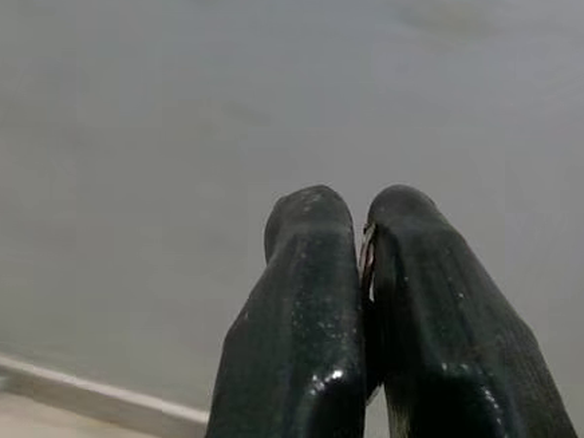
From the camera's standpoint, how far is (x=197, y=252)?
84.0cm

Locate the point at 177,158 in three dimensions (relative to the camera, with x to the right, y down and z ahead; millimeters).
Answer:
(-165, -88, 799)

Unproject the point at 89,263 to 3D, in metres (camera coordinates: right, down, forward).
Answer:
(-0.334, 0.072, 0.930)

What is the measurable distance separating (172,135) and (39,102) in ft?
0.723

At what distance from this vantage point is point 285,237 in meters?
0.077

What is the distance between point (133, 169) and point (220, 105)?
0.173m

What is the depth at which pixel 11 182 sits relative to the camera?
0.918 meters

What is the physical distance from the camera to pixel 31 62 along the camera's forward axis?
821 mm

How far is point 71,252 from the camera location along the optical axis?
3.068ft

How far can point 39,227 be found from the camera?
93.6cm

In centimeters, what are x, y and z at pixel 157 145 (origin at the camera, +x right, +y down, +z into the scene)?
(-19.5, -10.8, 80.2)

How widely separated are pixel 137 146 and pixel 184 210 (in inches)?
4.59

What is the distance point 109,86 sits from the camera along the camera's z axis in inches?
31.35

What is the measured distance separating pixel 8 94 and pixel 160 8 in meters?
0.284

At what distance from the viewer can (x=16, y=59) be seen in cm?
82.7

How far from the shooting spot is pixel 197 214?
0.818 metres

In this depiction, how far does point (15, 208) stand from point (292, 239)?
97.8cm

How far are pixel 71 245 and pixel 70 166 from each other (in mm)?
143
